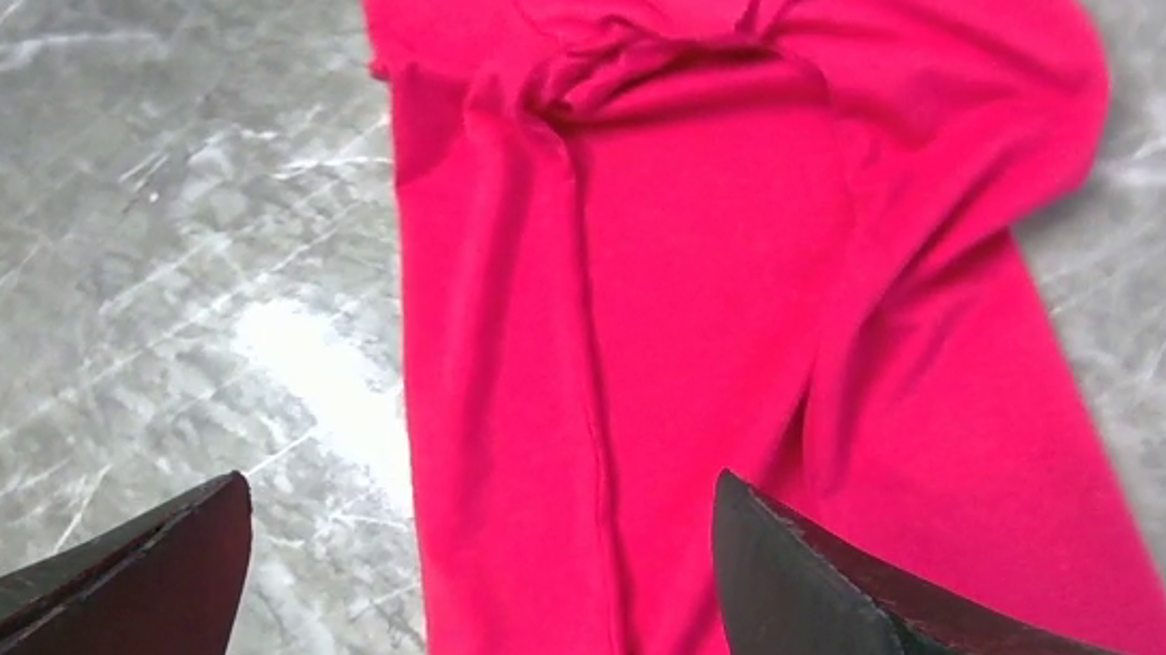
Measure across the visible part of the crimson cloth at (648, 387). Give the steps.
Real span ≈ 22.4 cm
Endpoints: (409, 414), (1056, 343)
Span in the image = sqrt((1056 - 409)^2 + (414 - 343)^2) = 651 px
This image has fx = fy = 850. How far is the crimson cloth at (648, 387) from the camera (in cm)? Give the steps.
Distance = focal length * real span / span in the image = 850 * 22.4 / 651 = 29.2 cm
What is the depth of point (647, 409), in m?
0.30
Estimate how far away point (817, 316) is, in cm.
28.9
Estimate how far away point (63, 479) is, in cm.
39.7
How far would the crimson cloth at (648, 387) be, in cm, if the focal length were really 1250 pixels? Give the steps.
Distance = focal length * real span / span in the image = 1250 * 22.4 / 651 = 43.0 cm
